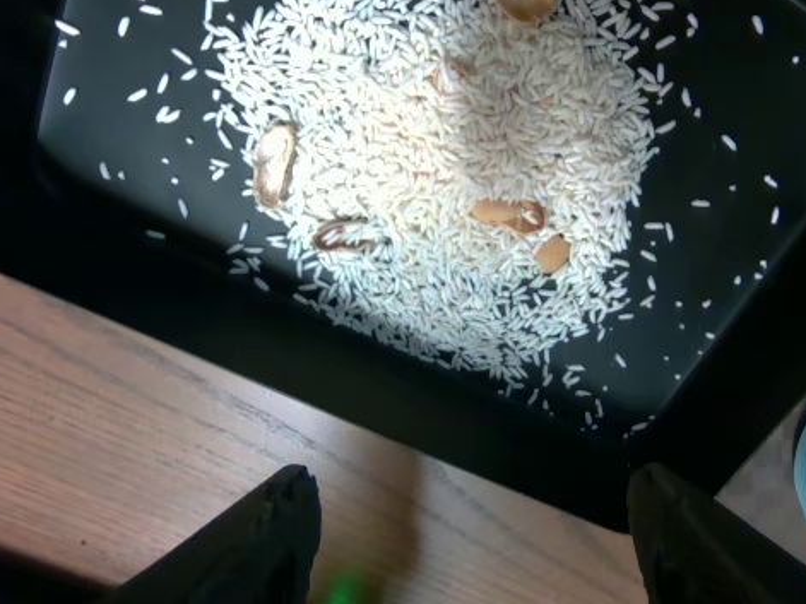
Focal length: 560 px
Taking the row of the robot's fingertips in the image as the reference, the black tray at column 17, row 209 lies above it.
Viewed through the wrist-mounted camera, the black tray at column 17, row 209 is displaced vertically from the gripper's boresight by 19mm up.
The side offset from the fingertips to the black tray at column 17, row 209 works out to 147mm left.
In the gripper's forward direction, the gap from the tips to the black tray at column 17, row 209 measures 102mm.
